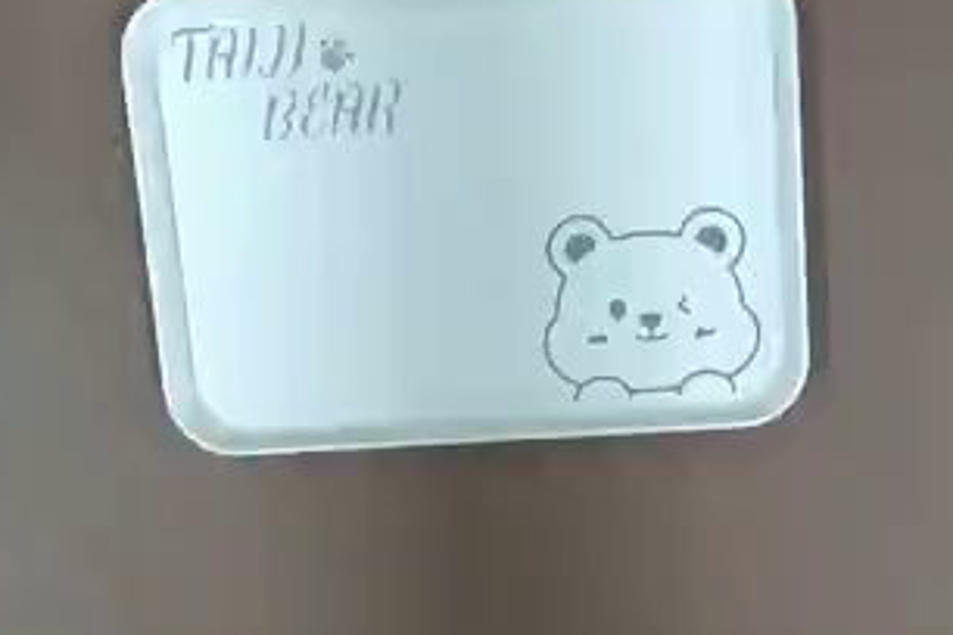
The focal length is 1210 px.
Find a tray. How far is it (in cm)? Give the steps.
Location: (462, 200)
Endpoints: (142, 228), (804, 183)
Size in pixels = √((804 − 142)² + (228 − 183)²) = 664 px
Actual size ≈ 31.2 cm
Distance from the camera = focal length × actual size / size in pixels = 1210 × 31.2 / 664 = 56.9 cm
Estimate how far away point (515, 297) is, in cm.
57.1
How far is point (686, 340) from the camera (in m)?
0.573
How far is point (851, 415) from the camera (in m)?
0.579
